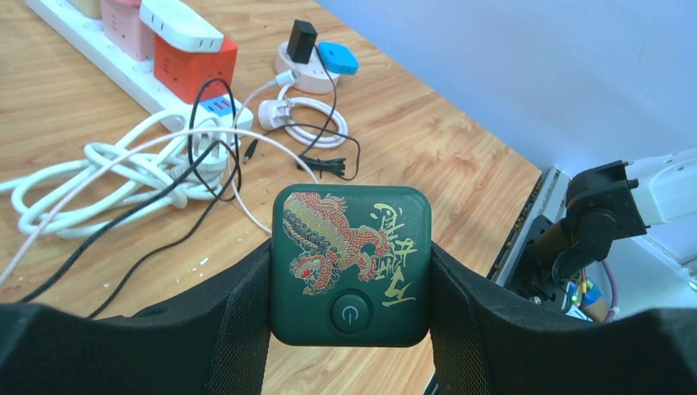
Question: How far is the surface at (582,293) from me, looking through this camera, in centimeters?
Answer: 47.2 cm

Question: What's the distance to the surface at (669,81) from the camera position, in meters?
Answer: 0.567 m

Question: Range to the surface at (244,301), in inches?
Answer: 3.8 in

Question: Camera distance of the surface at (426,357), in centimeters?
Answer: 32.4 cm

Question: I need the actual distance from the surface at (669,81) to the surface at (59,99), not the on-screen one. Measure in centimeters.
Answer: 83.8 cm

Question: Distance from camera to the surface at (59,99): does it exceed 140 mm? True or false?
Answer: true

